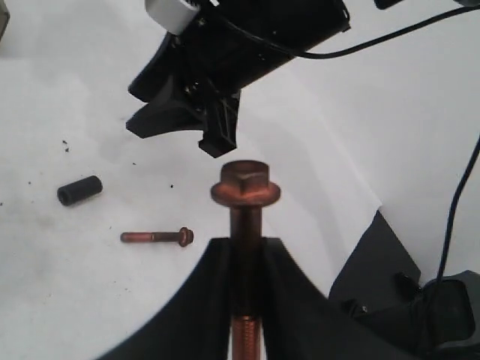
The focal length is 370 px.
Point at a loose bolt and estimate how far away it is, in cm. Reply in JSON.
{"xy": [157, 236], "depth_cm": 35.7}
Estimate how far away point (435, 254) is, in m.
0.745
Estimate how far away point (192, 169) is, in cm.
45.1
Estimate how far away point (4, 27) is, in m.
0.328
